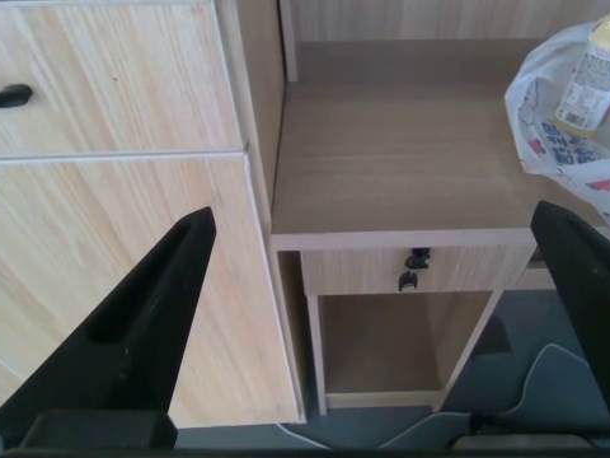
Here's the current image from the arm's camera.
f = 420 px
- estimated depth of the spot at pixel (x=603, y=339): 3.6 inches
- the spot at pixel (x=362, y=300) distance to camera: 43.3 inches
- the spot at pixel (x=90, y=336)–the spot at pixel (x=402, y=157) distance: 20.5 inches
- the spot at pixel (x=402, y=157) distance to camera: 22.2 inches
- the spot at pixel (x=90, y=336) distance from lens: 3.4 inches
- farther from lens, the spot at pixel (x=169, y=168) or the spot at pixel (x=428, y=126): The spot at pixel (x=428, y=126)
